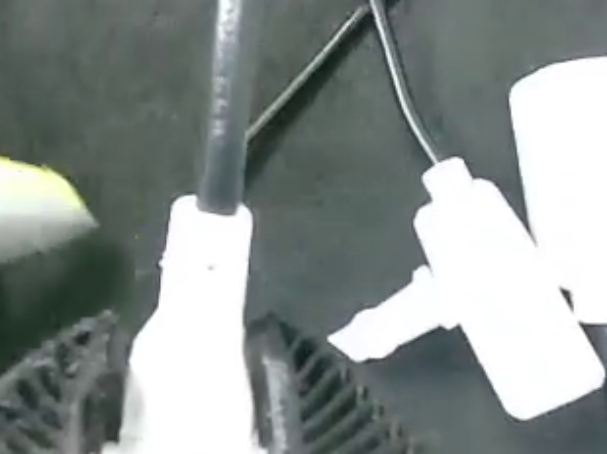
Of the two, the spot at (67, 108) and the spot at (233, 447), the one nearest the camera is the spot at (233, 447).
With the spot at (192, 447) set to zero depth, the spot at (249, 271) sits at 0.09 metres.
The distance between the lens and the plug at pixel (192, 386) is 0.13 metres.
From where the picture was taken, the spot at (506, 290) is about 0.19 metres away.
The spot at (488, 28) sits 0.22 metres from the camera.
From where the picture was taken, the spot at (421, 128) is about 0.21 metres away.
